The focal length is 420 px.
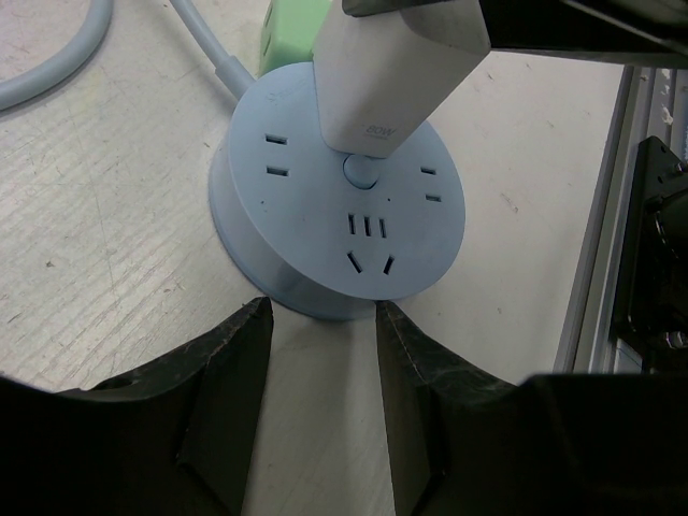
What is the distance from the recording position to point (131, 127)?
6.13 inches

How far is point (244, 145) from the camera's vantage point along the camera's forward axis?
14.0 centimetres

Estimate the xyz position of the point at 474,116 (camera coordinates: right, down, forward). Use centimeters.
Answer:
(8.4, -8.8, 25.4)

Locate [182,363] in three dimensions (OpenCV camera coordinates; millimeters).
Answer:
(-32, 21, 87)

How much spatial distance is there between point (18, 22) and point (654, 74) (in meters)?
0.51

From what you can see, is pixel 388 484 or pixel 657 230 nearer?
pixel 388 484

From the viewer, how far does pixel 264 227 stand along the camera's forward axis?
0.441 ft

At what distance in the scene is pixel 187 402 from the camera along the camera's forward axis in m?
0.07

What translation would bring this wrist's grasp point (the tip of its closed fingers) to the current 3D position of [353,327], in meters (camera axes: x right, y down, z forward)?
(0.012, 0.009, 0.019)

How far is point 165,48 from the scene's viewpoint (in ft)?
0.57

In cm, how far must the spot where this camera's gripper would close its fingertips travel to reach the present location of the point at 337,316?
1.2

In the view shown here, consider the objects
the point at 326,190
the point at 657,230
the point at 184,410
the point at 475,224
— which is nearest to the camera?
the point at 184,410

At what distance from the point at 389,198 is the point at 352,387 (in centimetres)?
7.3

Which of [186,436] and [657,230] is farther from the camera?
[657,230]

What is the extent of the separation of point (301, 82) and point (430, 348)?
11.3cm

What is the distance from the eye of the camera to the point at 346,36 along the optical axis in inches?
5.42

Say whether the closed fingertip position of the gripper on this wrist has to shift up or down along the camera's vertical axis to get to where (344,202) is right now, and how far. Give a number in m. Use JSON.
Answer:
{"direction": "up", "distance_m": 0.038}

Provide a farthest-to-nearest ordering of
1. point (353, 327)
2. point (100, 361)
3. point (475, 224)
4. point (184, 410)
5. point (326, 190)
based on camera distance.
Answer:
point (475, 224), point (353, 327), point (326, 190), point (100, 361), point (184, 410)

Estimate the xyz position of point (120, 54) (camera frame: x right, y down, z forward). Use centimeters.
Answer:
(-8.4, -8.2, 16.4)

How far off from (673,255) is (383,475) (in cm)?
25.5

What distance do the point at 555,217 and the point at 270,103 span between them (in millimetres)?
191

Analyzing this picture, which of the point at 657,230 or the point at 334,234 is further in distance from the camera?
the point at 657,230

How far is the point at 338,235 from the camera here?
0.473 ft

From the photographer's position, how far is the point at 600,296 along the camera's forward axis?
0.25 meters

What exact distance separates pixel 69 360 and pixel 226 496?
64 mm

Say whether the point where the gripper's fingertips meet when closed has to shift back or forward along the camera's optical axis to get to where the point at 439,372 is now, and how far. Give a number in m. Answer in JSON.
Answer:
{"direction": "back", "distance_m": 0.068}

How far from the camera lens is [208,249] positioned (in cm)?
15.3
